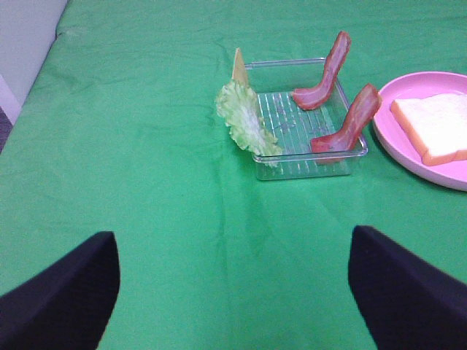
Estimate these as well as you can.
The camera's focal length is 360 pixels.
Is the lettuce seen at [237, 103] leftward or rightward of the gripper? right
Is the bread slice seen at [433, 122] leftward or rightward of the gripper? right
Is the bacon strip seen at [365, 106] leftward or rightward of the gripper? right
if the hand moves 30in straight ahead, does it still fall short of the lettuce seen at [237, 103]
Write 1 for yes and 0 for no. 0
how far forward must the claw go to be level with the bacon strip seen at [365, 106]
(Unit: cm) 31
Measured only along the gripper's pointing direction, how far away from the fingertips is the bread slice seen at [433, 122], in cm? 35
